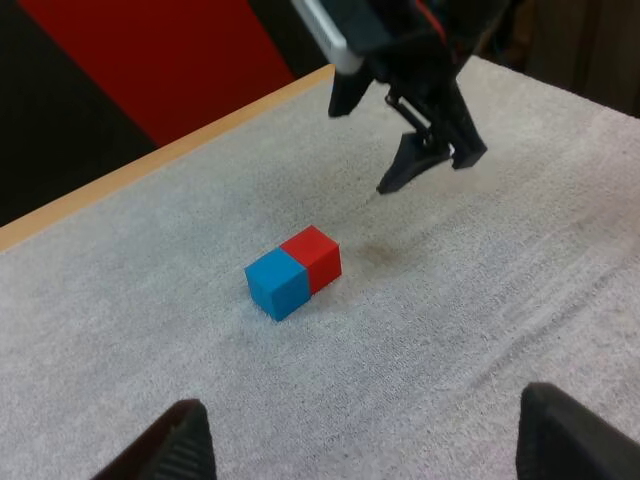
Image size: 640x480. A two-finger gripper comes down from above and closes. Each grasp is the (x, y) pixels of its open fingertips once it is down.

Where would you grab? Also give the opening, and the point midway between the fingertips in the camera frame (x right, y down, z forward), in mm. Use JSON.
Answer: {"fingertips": [[245, 289], [346, 268]], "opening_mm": 90, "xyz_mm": [-32, 25, 533]}

